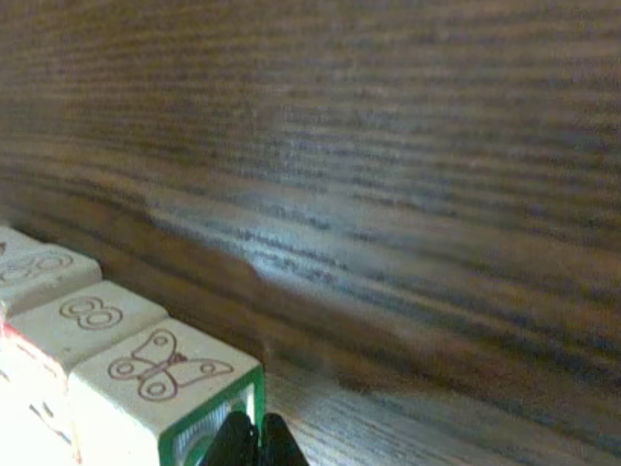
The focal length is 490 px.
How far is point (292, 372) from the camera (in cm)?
10.4
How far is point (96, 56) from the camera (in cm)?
11.6
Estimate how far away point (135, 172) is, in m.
0.119
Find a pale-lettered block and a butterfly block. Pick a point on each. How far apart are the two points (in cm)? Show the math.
Pale-lettered block: pixel (72, 327), depth ≈ 11.8 cm
Butterfly block: pixel (157, 389), depth ≈ 9.7 cm
Gap in the image plane ≈ 2.6 cm
Depth gap = 11.8 − 9.7 = 2.1 cm
Distance = √(gap in the image plane² + depth gap²) = √(2.6² + 2.1²) = 3.3 cm
